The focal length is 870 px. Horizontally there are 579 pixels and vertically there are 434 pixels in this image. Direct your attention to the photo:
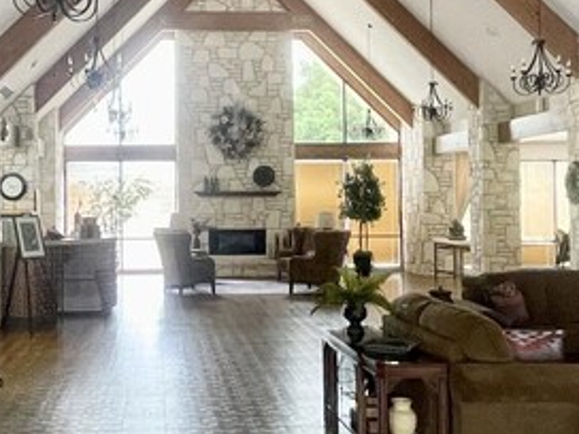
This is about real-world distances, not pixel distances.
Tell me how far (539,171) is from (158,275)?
7054 millimetres

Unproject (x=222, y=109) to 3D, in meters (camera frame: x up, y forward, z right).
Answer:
(2.02, 16.27, -1.27)

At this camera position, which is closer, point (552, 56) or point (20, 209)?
point (552, 56)

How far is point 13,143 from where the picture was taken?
1173 centimetres

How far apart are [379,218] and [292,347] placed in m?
7.25

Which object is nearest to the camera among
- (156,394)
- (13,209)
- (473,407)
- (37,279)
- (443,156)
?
(473,407)

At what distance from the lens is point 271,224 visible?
649 inches

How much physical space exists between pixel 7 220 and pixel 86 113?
595cm

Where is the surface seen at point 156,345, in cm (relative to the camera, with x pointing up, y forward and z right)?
(-134, 909, -140)

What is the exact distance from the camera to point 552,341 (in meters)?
5.14

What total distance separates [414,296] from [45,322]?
6.22 m

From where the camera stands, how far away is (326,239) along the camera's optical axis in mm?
13933

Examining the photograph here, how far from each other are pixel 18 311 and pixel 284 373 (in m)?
4.27

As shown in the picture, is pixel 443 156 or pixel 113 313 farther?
pixel 443 156

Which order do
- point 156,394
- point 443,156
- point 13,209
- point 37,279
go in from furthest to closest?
point 443,156
point 13,209
point 37,279
point 156,394

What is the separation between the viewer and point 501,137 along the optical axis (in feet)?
44.5

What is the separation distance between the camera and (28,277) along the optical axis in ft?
34.5

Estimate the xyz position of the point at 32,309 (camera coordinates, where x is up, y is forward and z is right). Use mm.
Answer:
(-1141, 10507, -3153)

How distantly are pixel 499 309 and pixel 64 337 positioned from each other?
475 cm

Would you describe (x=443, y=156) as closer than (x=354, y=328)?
No

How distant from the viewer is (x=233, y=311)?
11.8 metres

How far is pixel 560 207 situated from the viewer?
1596cm

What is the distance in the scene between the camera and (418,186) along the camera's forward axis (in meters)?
16.3
